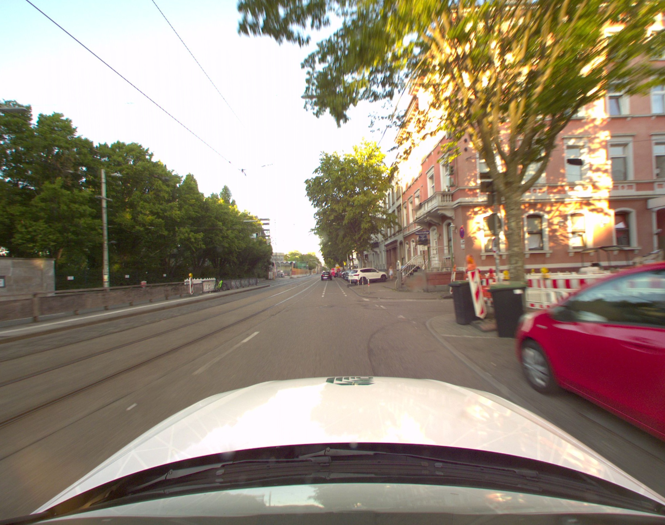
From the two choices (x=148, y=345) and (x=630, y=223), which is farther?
(x=630, y=223)

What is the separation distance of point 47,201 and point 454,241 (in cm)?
3046

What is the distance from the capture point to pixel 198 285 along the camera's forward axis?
68.8 feet

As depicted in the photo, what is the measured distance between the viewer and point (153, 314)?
1198cm

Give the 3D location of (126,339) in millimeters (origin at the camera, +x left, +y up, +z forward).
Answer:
(5059, -1880, 7324)

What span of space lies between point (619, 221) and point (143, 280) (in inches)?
1555

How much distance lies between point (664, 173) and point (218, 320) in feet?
83.4

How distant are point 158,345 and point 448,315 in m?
7.44

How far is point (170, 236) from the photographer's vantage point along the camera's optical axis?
110 feet

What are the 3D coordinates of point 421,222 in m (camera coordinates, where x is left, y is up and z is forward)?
(-6.75, 2.98, 21.51)

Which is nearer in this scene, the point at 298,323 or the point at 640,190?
the point at 298,323

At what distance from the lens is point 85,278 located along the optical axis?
83.2 feet

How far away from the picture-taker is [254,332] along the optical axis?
7429mm

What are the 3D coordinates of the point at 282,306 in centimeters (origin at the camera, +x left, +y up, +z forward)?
(215, -193, 1266)

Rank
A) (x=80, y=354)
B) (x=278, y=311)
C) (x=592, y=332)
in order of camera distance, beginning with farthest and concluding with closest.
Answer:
(x=278, y=311)
(x=80, y=354)
(x=592, y=332)

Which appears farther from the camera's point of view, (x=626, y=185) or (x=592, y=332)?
(x=626, y=185)

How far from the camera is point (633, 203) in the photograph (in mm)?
15741

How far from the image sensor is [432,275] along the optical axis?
632 inches

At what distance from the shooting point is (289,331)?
729 centimetres

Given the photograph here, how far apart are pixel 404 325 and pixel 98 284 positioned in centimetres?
2907

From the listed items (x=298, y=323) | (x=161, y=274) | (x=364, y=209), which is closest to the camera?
(x=298, y=323)

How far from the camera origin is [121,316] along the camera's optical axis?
11308 millimetres

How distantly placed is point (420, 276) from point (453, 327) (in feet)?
35.8
